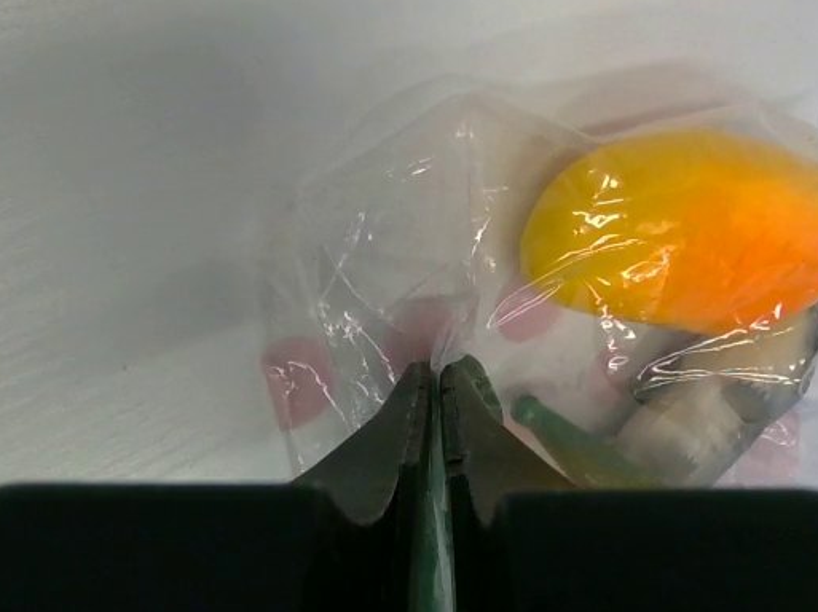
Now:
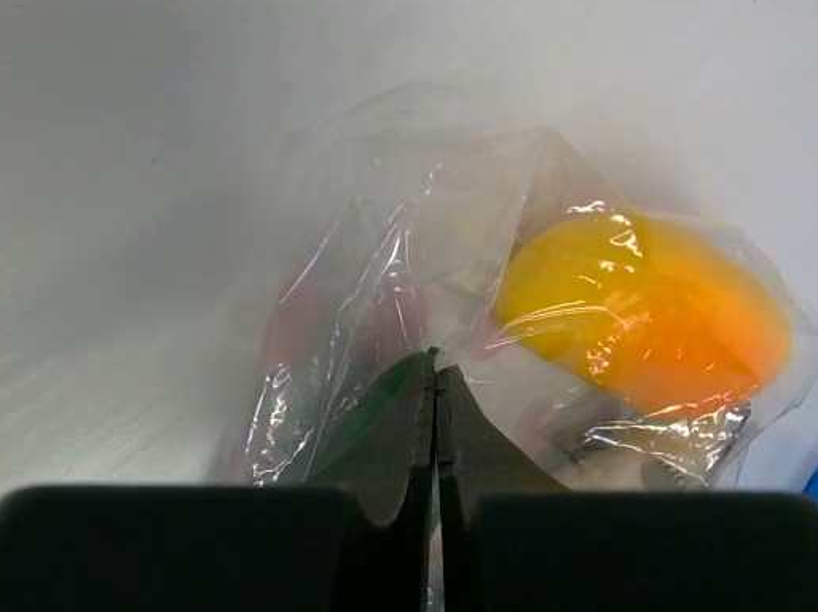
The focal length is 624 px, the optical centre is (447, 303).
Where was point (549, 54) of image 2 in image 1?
hidden
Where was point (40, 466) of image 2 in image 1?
[174, 453]
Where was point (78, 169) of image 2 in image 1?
[269, 198]
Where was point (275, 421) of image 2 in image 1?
hidden
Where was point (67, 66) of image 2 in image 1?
[282, 113]
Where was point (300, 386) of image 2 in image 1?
hidden
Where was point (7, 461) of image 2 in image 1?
[150, 443]
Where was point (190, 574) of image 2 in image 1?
on the gripper
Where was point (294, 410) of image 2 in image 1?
hidden
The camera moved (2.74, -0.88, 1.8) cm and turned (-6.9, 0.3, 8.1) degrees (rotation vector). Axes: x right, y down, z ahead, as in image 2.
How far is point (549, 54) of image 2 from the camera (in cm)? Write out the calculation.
In image 1: hidden, so can't triangulate
Estimated depth ≈ 18.7 cm
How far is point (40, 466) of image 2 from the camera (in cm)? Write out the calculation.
In image 1: (174, 453)
Lens distortion: small
Corrected for the turn = (174, 453) rotated by (6.9, -0.3, -8.1) degrees = (195, 412)
Parallax in x = 195 - 40 = 155 px
Pixels from centre = 195 - 447 = -252 px
Depth = (focal length × move right - pixels from centre × move ahead) / parallax = (624 × 2.74 - (-252) × 1.8) / 155 = (1709.76 - (-453.6)) / 155 = 2163.36 / 155 = 14.0 cm
